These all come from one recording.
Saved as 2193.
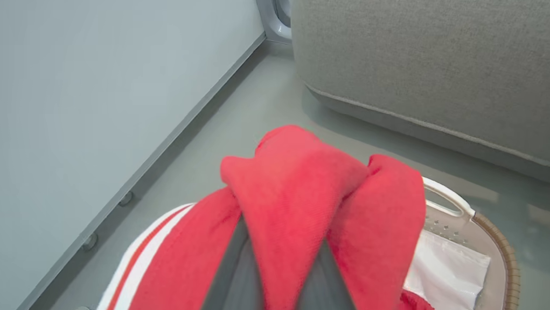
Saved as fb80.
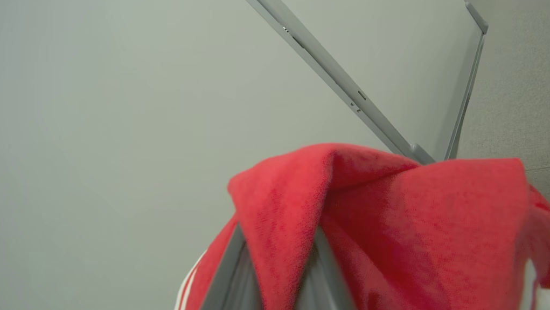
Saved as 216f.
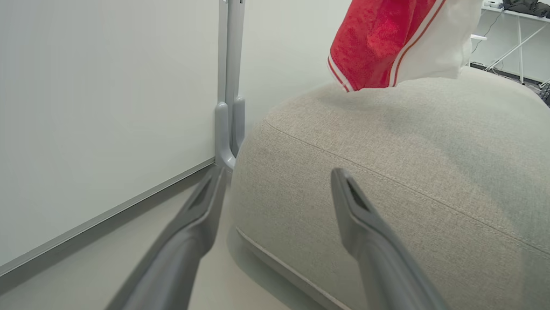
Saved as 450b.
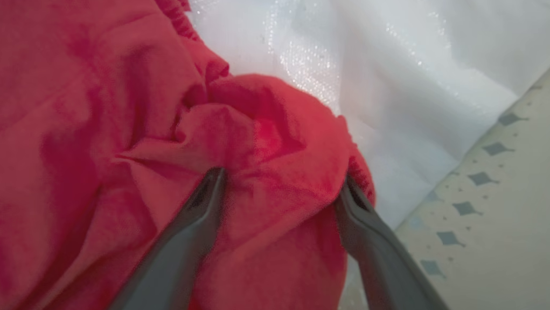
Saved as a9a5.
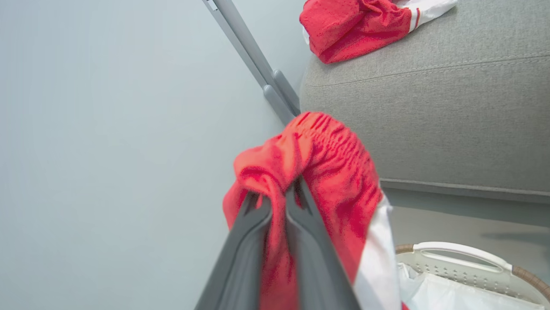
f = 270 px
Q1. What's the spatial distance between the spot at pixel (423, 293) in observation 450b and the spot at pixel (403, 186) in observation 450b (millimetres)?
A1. 65 millimeters.

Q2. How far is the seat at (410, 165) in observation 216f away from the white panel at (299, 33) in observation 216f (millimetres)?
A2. 665 millimeters.

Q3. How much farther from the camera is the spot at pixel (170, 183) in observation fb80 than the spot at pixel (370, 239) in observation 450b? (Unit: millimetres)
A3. 380 millimeters.

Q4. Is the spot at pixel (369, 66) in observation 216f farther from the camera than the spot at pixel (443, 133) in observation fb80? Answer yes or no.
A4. No.

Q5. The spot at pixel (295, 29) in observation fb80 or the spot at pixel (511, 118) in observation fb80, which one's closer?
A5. The spot at pixel (511, 118) in observation fb80.

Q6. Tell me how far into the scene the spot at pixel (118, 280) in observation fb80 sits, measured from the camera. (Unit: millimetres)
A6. 393 millimeters.

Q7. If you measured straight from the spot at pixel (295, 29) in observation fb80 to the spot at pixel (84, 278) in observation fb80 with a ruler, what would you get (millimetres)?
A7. 668 millimeters.

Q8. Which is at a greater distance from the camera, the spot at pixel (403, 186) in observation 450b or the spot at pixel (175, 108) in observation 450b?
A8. The spot at pixel (403, 186) in observation 450b.

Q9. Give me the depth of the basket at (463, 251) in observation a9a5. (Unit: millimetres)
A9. 330 millimeters.

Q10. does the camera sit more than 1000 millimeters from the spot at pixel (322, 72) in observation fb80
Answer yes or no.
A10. No.

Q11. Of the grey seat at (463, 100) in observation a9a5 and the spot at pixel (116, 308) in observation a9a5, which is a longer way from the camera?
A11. The spot at pixel (116, 308) in observation a9a5.

